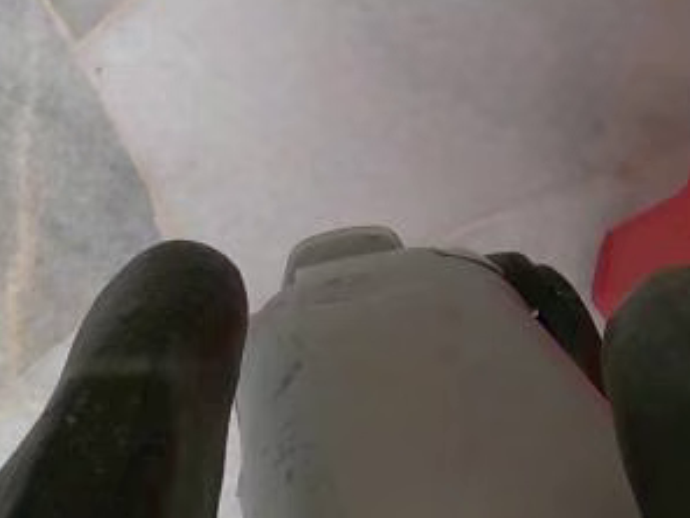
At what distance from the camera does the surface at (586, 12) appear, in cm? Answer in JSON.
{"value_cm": 54.8}
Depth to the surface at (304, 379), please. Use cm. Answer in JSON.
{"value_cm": 15.1}
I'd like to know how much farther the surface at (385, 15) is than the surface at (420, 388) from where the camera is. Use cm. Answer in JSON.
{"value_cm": 40.6}
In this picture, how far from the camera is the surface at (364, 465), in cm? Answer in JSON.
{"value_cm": 12.2}
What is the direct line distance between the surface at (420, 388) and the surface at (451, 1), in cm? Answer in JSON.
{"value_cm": 44.4}
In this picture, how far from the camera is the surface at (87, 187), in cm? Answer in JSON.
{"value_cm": 54.8}
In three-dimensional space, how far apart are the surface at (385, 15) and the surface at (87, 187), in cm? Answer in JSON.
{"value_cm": 20.0}
